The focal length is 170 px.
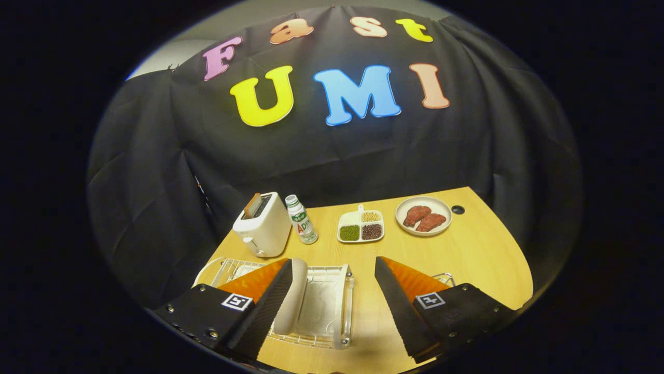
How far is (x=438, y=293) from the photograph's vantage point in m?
0.07

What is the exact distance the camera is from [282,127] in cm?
65.6

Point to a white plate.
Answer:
[289, 298]

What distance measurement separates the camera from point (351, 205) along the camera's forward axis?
0.72m

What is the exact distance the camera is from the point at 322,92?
1.932 feet

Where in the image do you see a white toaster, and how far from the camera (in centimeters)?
(262, 226), 44.4 centimeters

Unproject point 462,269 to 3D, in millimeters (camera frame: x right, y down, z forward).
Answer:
(336, 232, 313)

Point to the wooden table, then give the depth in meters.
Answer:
(467, 254), 0.349 meters

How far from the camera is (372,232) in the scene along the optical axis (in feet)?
1.73

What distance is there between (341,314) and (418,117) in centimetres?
85.8

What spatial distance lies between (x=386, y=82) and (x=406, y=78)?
0.360 feet

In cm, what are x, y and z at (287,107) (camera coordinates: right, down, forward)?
(-20.9, -42.1, 61.3)

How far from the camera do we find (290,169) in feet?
2.47

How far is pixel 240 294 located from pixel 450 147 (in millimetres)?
952

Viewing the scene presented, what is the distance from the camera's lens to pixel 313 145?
2.317 feet

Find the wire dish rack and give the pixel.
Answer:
(332, 311)

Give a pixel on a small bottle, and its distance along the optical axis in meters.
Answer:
[302, 221], 0.490 meters

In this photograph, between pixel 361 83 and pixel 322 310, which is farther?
pixel 361 83

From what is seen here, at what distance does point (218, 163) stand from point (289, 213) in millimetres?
576

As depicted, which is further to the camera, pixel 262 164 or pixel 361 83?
pixel 262 164

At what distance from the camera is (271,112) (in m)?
0.62

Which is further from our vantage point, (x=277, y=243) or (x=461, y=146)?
(x=461, y=146)
